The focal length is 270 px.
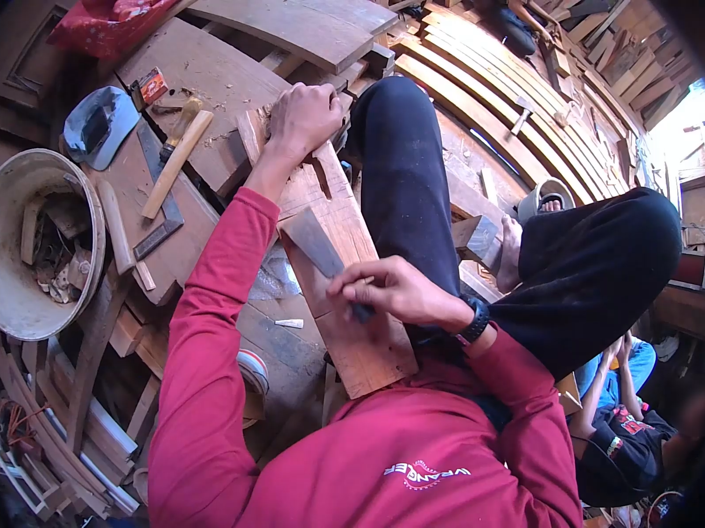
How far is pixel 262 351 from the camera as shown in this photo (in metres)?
1.056

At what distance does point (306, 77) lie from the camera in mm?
482

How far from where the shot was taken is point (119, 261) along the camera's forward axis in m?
0.334

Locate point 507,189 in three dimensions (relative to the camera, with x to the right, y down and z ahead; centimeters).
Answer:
(74.2, -35.3, 110.7)

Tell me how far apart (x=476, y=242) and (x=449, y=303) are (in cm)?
33.2

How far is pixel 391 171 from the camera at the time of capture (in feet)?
1.164

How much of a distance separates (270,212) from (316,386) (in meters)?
0.937

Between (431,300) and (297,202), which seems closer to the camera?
(431,300)

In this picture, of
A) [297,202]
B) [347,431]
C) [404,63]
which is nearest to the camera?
[347,431]

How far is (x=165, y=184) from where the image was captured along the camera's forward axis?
1.132 feet

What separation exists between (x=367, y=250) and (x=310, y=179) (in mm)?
127

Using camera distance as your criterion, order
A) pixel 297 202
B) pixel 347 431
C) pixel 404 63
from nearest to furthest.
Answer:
pixel 347 431 → pixel 297 202 → pixel 404 63

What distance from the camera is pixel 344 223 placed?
0.371m

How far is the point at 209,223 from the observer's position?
0.367 meters

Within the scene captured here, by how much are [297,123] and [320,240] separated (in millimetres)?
159

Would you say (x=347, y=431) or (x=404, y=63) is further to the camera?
(x=404, y=63)

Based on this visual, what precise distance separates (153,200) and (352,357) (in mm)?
402

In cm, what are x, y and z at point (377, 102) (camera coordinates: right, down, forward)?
(4.2, -23.9, 35.0)

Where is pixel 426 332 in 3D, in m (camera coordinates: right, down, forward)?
(0.111, 0.101, 0.385)

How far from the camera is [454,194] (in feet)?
3.293

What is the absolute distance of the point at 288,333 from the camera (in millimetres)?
1050

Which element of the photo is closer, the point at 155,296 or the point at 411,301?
the point at 411,301

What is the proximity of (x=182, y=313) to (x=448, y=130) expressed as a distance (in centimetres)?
122.7
